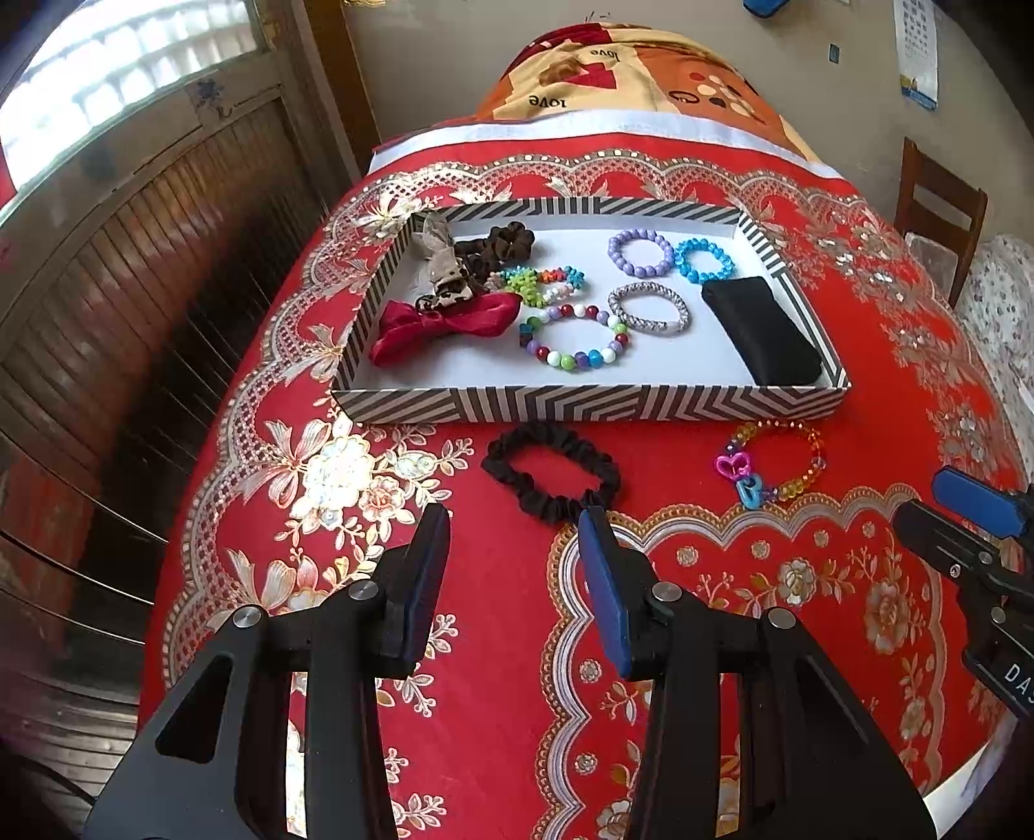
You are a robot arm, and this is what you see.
[request] With x growing to the right, is centre_x minus the black pouch's x greater than zero? Answer in JSON.
[reply] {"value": "no"}
[request] If the black pouch got shoved away from the black scrunchie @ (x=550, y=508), would it move to the right from the camera's view? Answer in JSON.
[reply] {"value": "yes"}
